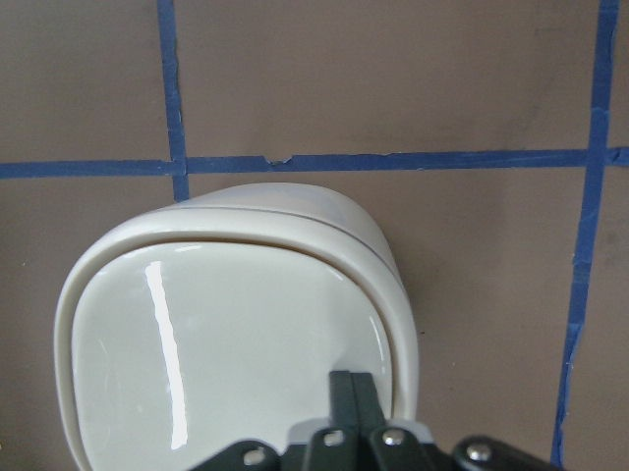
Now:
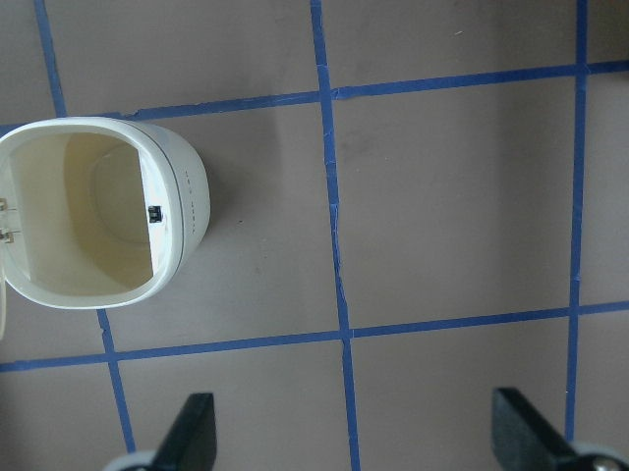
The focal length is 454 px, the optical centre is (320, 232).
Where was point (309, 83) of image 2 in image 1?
[572, 137]
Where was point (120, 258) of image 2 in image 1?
hidden
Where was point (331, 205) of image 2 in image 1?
[571, 326]
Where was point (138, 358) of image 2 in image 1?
out of view
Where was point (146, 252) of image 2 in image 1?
hidden
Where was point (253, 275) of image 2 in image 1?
[427, 411]
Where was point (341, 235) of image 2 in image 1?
[577, 370]
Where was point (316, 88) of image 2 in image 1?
[584, 145]
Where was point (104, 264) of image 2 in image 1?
hidden
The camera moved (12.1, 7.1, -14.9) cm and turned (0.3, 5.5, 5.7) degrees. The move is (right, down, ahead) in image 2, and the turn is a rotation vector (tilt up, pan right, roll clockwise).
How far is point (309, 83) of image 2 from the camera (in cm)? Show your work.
In image 1: (572, 137)
Lens distortion: small
With the camera's turn undone = (572, 137) rotated by (-0.3, -5.5, -5.7) degrees = (508, 122)
Parallax in x = 508 - 309 = 199 px
Pixels from centre = 508 - 320 = 188 px
Depth = (focal length × move right - pixels from centre × move ahead) / parallax = (454 × 12.1 - 188 × (-14.9)) / 199 = (5493.4 - (-2801.2)) / 199 = 8294.6 / 199 = 41.7 cm
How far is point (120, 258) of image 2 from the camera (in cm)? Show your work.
In image 1: hidden, so can't triangulate
Depth by eye ≈ 42.7 cm
